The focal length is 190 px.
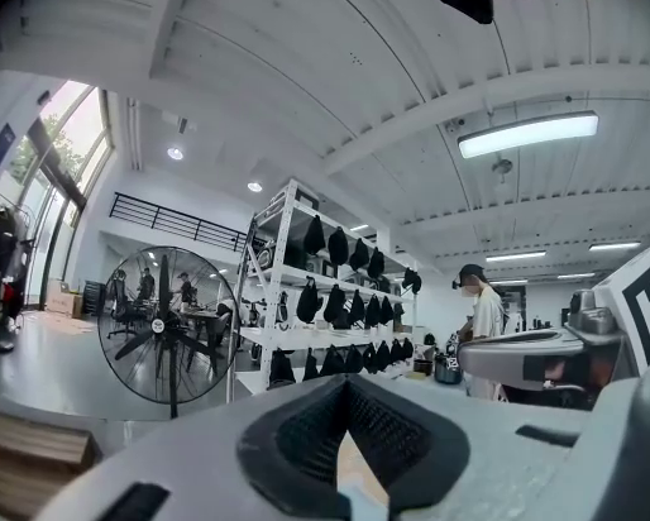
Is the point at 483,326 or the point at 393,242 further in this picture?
the point at 393,242

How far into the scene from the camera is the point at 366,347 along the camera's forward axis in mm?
1508

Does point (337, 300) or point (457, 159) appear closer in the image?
point (337, 300)

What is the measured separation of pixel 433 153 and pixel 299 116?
1.421 m

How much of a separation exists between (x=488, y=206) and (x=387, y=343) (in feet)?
8.509

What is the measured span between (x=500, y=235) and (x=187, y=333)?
4.679 meters

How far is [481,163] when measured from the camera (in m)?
1.656

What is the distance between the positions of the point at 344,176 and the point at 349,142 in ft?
1.794

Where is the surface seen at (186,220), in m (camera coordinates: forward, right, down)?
(5.197, -4.209, -1.272)

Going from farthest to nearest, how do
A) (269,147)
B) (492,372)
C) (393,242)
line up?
(393,242)
(269,147)
(492,372)

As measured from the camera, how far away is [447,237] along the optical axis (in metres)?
3.398

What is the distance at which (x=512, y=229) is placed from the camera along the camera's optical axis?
2.559 metres

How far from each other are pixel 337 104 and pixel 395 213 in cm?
200.7

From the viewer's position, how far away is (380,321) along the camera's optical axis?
5.160ft

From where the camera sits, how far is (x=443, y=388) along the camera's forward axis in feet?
3.831

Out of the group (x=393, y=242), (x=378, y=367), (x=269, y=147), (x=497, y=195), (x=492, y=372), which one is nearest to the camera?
(x=492, y=372)

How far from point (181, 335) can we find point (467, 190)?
3.240 metres

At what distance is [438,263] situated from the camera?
4.495 metres

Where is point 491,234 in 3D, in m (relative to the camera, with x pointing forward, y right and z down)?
(2.914, 3.177, -0.578)

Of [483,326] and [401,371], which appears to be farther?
[401,371]

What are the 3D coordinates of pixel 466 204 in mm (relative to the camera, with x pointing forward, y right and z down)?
(2403, 2089, -898)

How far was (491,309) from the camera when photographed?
110.7cm

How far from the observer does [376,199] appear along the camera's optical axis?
277.1 centimetres
